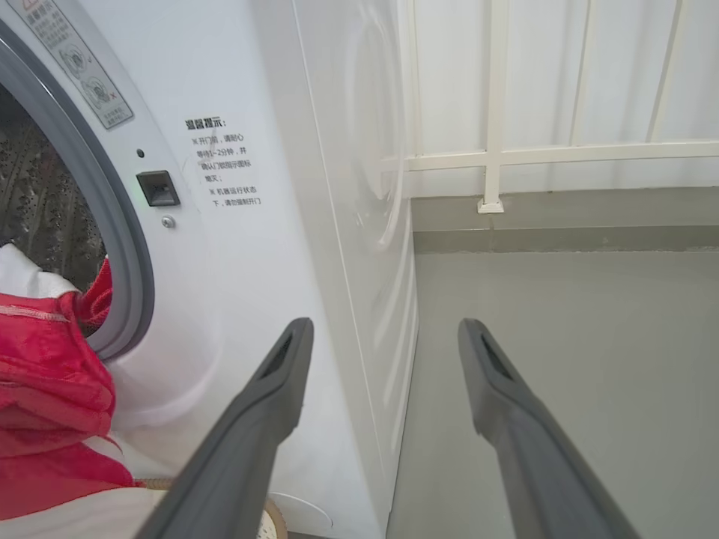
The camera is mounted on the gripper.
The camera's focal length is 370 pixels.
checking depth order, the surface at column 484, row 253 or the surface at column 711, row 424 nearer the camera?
The surface at column 711, row 424.
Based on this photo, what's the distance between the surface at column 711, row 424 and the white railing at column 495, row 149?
694 mm.
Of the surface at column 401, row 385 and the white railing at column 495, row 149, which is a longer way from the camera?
The white railing at column 495, row 149.
